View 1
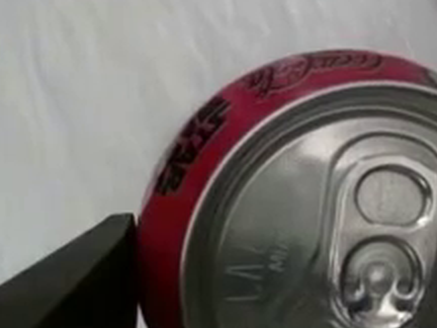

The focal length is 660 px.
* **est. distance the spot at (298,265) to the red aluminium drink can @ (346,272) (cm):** 0.7
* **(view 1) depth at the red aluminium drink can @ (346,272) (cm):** 9.1
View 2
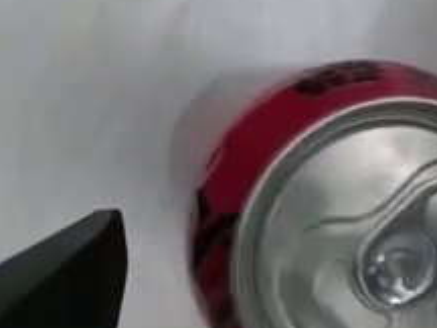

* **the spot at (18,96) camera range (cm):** 22.0
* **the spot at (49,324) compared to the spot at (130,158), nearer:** spot at (49,324)
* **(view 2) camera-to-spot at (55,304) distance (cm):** 8.7
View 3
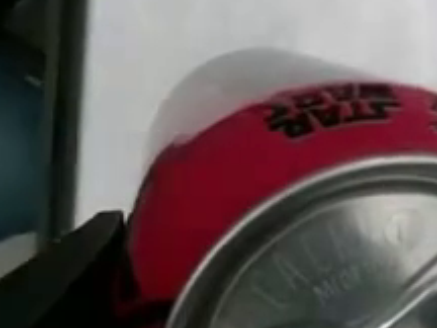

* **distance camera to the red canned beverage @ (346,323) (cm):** 7.4
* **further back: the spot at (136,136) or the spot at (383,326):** spot at (136,136)
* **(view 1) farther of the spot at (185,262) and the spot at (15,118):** spot at (15,118)
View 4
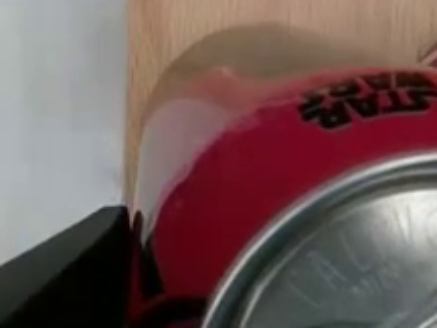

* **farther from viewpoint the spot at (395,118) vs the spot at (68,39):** spot at (68,39)
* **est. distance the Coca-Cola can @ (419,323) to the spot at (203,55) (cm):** 11.4
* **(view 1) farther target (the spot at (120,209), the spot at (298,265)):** spot at (120,209)
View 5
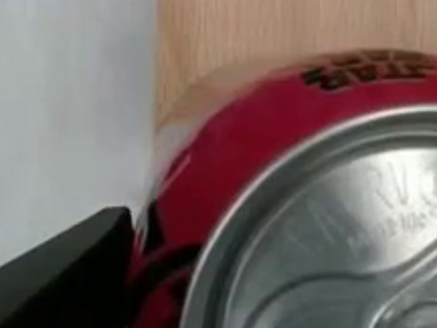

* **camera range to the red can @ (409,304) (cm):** 7.4
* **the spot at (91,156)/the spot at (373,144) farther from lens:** spot at (91,156)
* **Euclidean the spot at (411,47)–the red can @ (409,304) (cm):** 12.4
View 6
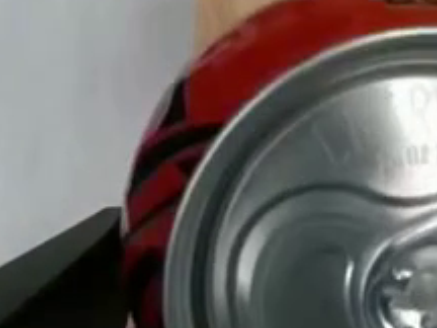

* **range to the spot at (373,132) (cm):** 7.2
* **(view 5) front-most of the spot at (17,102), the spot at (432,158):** spot at (432,158)
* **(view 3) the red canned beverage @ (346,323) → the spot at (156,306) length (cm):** 2.2
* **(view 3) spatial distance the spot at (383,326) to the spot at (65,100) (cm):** 26.4
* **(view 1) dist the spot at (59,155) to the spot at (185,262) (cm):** 15.1
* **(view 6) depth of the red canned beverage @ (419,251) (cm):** 7.2
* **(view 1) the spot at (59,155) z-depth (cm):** 23.4
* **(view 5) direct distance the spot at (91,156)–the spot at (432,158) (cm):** 27.1
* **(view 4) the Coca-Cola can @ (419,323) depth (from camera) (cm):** 7.4
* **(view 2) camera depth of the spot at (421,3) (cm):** 23.1
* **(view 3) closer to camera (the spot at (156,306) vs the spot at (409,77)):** spot at (156,306)
